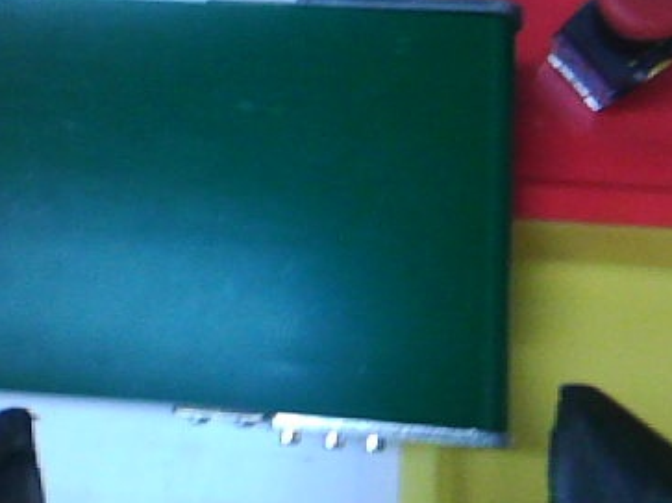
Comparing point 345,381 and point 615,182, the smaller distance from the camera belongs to point 345,381.
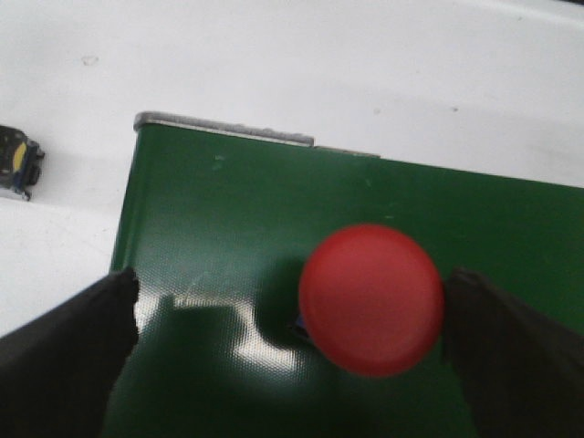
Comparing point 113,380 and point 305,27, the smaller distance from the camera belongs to point 113,380.
